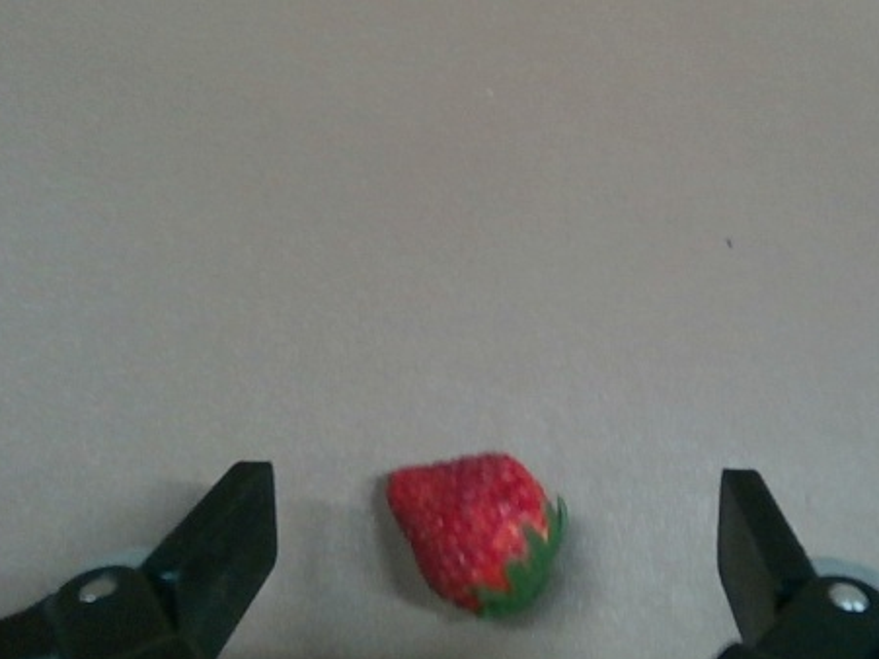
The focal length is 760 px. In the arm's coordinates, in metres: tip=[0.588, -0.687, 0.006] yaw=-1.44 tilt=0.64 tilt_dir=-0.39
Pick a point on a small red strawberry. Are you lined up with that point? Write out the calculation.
Small red strawberry: at (482, 527)
Where the gripper would land if lowered straight down: (498, 510)
Offset right in the image ≈ -0.008 m
Offset up in the image ≈ -0.005 m
Image right, in the arm's axes = (cos(yaw), sin(yaw)) = (cos(-1.44), sin(-1.44)) = (0.130, -0.991)
Image up, in the arm's axes = (-sin(yaw), cos(yaw)) = (0.991, 0.130)
Move = offset right × image right + offset up × image up = -0.008 × (0.130, -0.991) + (-0.005) × (0.991, 0.130) = (-0.006, 0.007) m
New position = tip + move = (0.588, -0.687) + (-0.006, 0.007) = (0.582, -0.680) m
Length of the move = √((-0.006)² + 0.007²) = 0.009 m
Lined up (within 0.02 m)? 0.009 < 0.02, so yes
